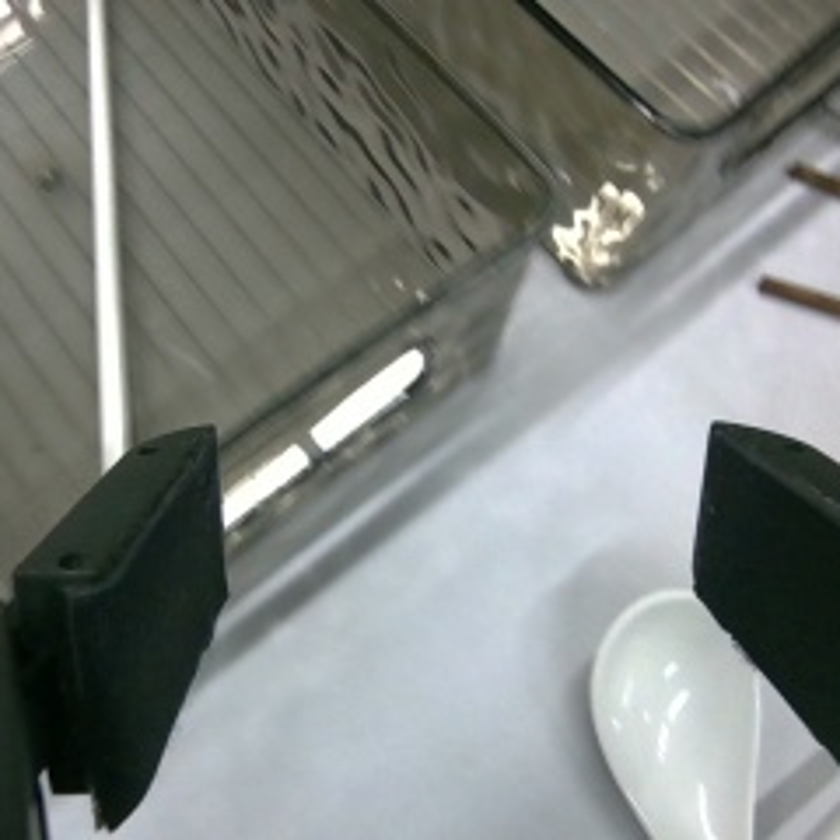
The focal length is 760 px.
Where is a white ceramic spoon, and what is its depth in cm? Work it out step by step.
Pixel: (673, 687)
Edge pixels: (593, 715), (757, 715)
Size in the image = 757 - 593 = 164 px
Actual size ~ 4.1 cm
Distance = focal length * actual size / size in the image = 760 * 4.1 / 164 = 19.0 cm
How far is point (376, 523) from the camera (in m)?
0.207
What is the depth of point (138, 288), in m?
0.224
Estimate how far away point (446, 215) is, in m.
0.199
